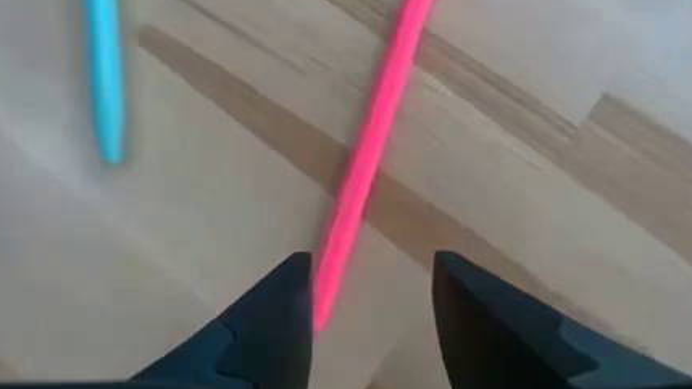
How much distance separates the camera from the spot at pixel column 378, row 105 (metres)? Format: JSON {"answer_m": 0.145}
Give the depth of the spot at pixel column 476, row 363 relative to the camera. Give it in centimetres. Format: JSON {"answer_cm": 8.3}
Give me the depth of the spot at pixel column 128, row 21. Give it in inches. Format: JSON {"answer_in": 5.9}
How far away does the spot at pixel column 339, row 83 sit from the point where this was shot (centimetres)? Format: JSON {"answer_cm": 14.6}
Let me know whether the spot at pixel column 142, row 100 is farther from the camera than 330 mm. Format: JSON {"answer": false}
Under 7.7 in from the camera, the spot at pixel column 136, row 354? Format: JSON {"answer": true}
